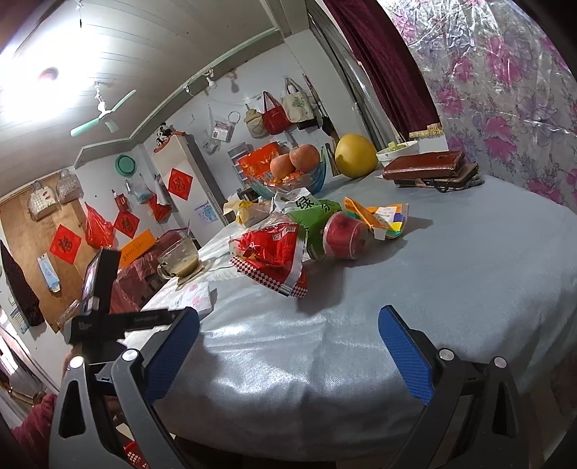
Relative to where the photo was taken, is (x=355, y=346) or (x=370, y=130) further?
(x=370, y=130)

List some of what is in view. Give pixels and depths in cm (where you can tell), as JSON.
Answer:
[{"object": "red cup", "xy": [344, 236], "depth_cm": 22.7}, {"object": "napkin", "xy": [193, 293], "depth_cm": 37.1}, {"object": "red wrapper", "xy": [274, 255]}, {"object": "green bag", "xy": [314, 220], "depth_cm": 25.3}]

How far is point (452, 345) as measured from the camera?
97mm

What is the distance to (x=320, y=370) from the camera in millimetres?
133

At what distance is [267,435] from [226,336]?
0.402 feet

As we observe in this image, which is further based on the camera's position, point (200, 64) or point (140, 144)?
point (140, 144)

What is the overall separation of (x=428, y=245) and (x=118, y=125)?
292.5cm

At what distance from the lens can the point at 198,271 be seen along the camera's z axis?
1.592 ft

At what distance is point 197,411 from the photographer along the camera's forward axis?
13.6 cm

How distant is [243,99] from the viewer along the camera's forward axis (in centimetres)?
217.4

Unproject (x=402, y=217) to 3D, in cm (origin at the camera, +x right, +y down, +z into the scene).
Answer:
(13.1, -3.4, 23.7)

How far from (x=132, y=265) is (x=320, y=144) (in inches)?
87.61

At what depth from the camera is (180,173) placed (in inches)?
92.77

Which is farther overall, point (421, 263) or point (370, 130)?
point (370, 130)

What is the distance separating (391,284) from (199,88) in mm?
2932

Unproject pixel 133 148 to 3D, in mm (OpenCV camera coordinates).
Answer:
(-2320, -1447, 2427)

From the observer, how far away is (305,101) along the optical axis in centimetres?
202.5

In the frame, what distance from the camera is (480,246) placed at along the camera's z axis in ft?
0.48
